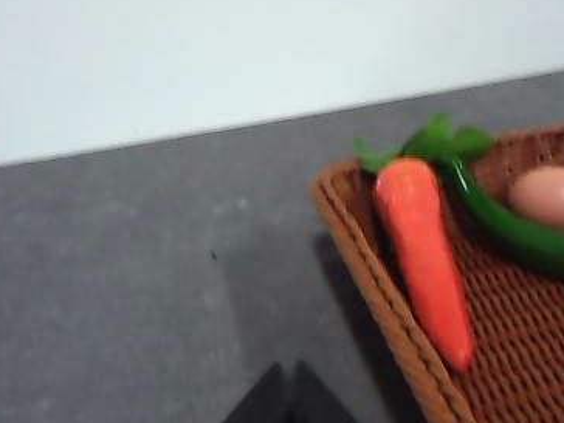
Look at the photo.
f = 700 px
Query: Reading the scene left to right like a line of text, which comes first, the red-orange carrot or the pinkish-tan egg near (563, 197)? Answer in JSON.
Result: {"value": "the red-orange carrot"}
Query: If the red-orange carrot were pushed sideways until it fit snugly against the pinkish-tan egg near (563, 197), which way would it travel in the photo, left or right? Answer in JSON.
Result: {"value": "right"}
